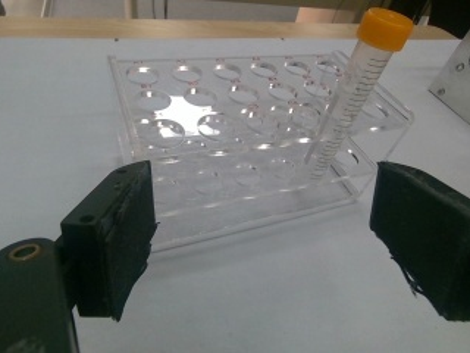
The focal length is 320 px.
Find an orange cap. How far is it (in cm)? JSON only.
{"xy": [385, 28], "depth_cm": 13.1}
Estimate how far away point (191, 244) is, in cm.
18.2
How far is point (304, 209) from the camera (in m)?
0.213
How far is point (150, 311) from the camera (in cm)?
15.3
